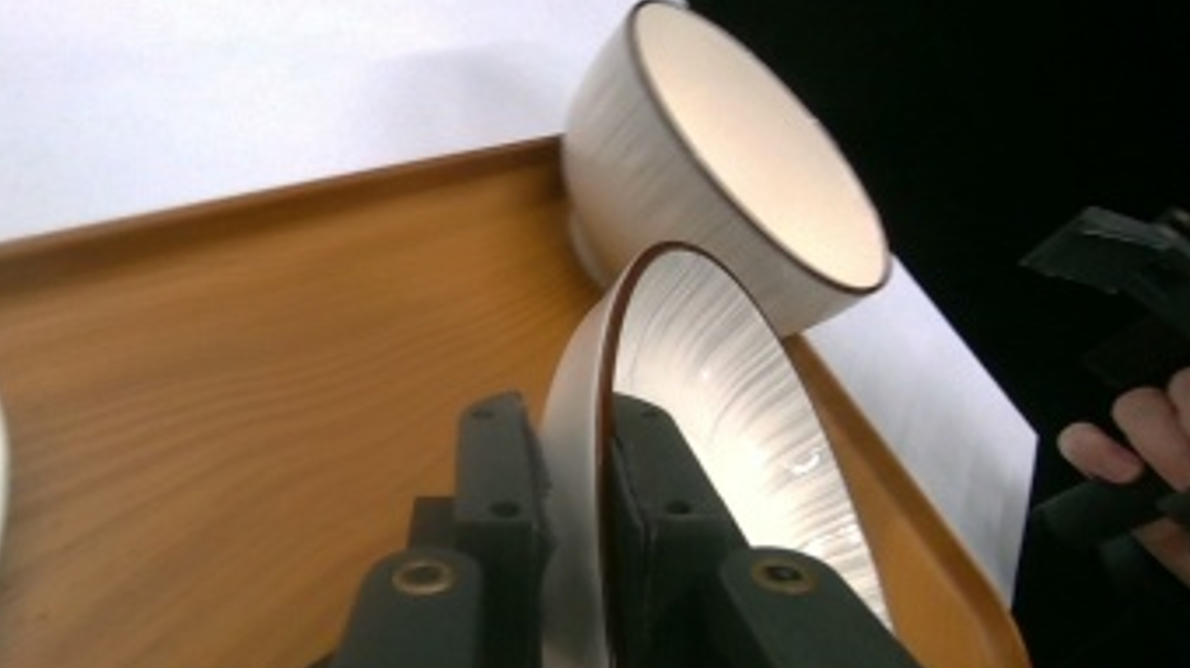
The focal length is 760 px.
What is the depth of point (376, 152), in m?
0.23
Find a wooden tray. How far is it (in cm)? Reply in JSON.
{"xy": [243, 347], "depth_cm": 16.3}
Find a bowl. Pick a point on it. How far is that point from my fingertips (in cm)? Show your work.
Where the fingertips would meet: at (556, 452), depth ~ 11.2 cm
Bowl: at (680, 85), depth ~ 25.8 cm
Forward = object depth - fingertip depth = 25.8 - 11.2 = 14.6 cm
Right of the fingertips ~ 5.7 cm
Down from the fingertips ~ -11.7 cm
Distance = sqrt(forward**2 + right**2 + down**2) = sqrt(14.6**2 + 5.7**2 + (-11.7)**2) = 19.6 cm
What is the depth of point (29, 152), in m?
0.16
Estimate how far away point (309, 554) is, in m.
0.15
